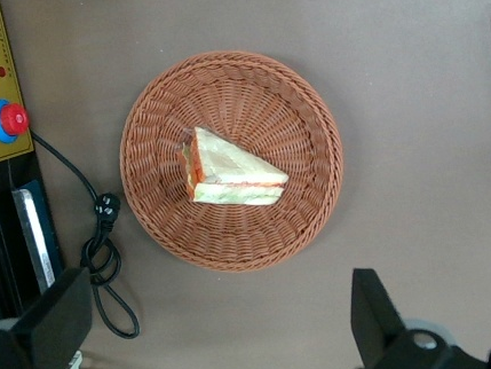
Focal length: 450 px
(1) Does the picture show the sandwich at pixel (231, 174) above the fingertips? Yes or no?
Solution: yes
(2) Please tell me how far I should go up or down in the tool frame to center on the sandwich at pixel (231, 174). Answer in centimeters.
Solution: down 5.5
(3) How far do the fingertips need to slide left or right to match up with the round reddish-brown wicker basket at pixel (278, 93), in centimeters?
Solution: right 4.2
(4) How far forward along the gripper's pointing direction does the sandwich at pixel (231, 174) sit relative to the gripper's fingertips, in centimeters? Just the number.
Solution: 35.3
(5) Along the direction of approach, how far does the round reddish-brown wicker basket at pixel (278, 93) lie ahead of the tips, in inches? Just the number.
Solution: 17.3
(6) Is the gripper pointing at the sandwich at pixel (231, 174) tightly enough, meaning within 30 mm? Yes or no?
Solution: no
